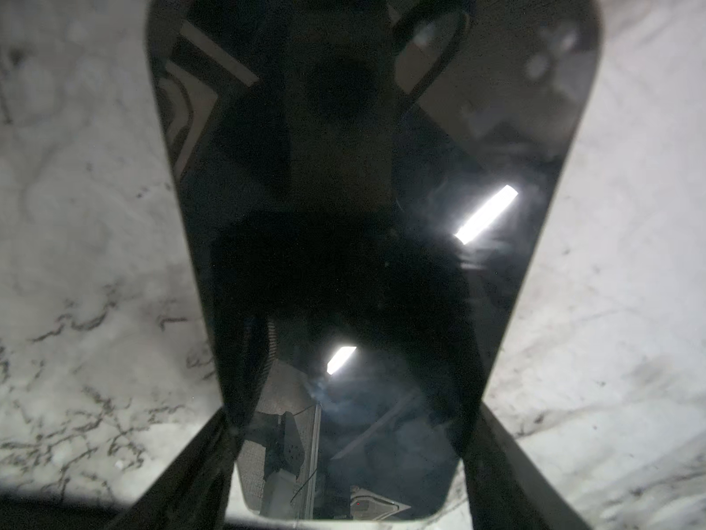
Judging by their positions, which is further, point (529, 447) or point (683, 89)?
point (529, 447)

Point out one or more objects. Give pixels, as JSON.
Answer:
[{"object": "black phone", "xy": [362, 206]}]

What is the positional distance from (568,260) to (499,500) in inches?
2.33

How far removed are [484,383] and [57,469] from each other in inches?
5.76

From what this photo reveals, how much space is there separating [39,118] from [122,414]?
7.9 centimetres

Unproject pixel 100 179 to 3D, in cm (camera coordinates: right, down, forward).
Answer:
(-5.4, -1.7, 6.0)

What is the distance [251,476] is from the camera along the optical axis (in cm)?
9.1

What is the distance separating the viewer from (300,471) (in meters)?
0.091

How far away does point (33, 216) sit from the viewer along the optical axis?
62 mm

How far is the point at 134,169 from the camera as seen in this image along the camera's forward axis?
0.194 ft

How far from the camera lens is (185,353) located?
0.080 meters

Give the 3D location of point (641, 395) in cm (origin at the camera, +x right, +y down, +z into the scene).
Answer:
(9.1, 3.8, 10.1)

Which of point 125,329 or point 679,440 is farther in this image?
point 679,440

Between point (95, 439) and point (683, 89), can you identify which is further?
point (95, 439)

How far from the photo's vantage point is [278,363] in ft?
0.242

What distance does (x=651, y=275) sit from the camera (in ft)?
0.262

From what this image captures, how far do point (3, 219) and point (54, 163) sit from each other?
2.0cm

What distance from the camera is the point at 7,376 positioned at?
0.081 metres
